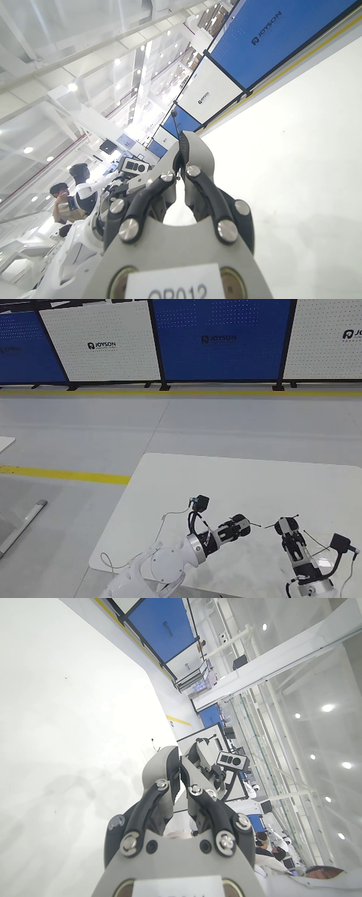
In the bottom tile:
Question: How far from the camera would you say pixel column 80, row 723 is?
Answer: 22.6 cm

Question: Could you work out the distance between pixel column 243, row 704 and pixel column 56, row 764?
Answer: 459.4 cm

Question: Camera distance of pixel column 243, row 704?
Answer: 392.0 cm

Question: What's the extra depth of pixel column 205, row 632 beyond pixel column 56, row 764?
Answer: 366.9 cm

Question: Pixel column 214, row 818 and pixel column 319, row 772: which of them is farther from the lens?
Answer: pixel column 319, row 772

